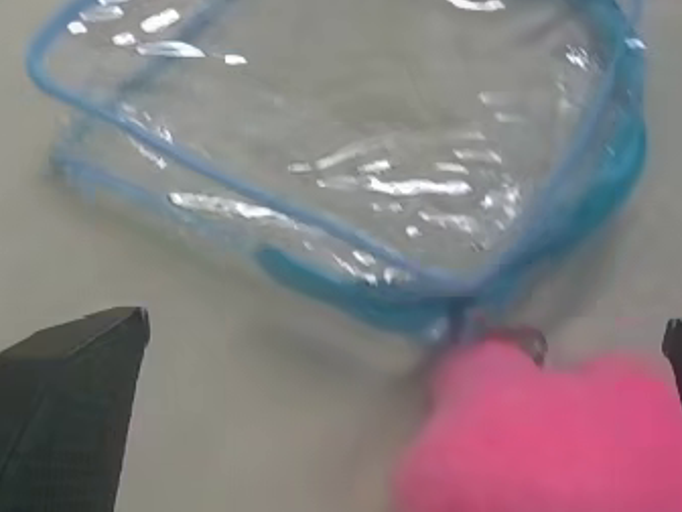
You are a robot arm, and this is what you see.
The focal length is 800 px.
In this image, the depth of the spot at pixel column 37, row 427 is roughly 67 millimetres.
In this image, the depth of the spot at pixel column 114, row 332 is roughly 90 millimetres.
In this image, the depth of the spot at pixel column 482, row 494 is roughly 180 millimetres.
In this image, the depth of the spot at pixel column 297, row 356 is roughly 255 millimetres.
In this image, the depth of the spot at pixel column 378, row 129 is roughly 319 millimetres.
